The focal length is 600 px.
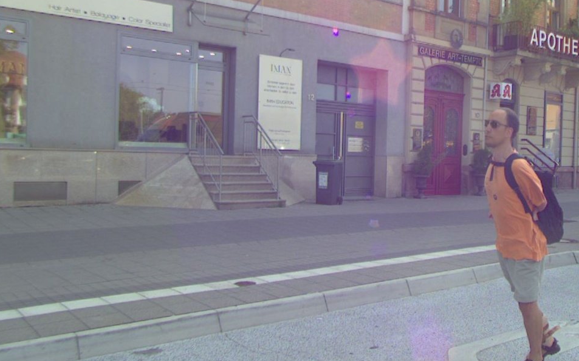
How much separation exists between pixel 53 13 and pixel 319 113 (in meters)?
6.95

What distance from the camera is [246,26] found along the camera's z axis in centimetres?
1429

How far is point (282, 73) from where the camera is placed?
1495 centimetres

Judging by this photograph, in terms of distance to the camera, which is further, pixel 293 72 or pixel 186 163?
pixel 293 72

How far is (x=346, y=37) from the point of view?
16.1 meters

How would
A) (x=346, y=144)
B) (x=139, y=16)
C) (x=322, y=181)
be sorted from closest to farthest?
(x=139, y=16) → (x=322, y=181) → (x=346, y=144)

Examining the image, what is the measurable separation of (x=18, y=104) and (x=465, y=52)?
40.8 ft

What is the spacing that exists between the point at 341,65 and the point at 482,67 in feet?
17.5

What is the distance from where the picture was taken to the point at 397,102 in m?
17.2

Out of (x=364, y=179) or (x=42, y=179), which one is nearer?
(x=42, y=179)

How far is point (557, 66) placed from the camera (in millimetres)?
20447

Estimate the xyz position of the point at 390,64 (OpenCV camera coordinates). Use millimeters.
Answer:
(2924, -3214, 17044)

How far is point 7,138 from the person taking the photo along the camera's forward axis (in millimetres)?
12136

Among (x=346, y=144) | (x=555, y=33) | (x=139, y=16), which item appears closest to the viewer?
(x=139, y=16)

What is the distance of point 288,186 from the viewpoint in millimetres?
14789

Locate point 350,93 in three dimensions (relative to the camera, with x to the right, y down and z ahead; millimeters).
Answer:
(1773, -2387, 17064)

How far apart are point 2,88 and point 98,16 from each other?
112 inches

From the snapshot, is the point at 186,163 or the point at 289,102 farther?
the point at 289,102

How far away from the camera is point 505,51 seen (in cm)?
1888

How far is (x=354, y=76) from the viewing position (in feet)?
55.9

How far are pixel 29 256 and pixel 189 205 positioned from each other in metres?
5.25

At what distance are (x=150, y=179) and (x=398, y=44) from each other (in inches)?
324

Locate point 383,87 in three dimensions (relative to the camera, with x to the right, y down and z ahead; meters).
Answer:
(2.73, -2.63, 17.27)
